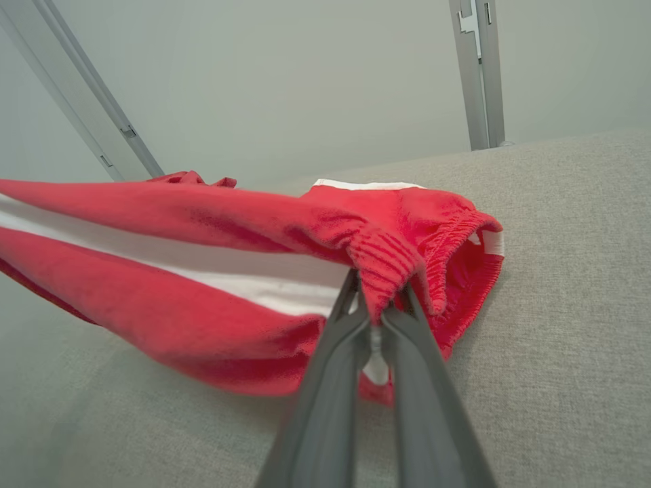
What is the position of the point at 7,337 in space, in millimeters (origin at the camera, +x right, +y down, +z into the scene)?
(-428, 126, 480)

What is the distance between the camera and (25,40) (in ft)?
2.872

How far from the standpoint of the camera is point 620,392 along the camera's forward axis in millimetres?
141

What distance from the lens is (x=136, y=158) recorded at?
1115 mm

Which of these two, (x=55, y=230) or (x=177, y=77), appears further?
(x=177, y=77)

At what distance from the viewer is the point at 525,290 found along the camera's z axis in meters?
0.202

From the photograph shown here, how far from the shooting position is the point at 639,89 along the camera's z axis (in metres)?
0.517

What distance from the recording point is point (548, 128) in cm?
62.2

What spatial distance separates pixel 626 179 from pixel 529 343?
19.1 cm

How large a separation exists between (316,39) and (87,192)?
679 mm

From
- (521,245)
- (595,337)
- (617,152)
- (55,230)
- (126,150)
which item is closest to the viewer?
(595,337)

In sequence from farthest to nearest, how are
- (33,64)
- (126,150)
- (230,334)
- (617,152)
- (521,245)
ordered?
(126,150), (33,64), (617,152), (521,245), (230,334)

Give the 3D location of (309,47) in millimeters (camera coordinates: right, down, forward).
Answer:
(-33, -423, 721)

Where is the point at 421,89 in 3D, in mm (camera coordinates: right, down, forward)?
(200, -323, 674)

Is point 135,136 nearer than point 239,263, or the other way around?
point 239,263

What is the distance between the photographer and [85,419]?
0.947 ft

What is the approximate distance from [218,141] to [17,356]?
71.4 centimetres

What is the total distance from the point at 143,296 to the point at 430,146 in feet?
2.327

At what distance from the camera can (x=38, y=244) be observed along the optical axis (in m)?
0.186

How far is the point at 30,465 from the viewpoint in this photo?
0.285m

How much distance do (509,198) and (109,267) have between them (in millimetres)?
296

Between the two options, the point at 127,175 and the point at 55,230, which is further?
the point at 127,175

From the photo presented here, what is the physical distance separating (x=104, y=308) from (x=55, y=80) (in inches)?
42.61
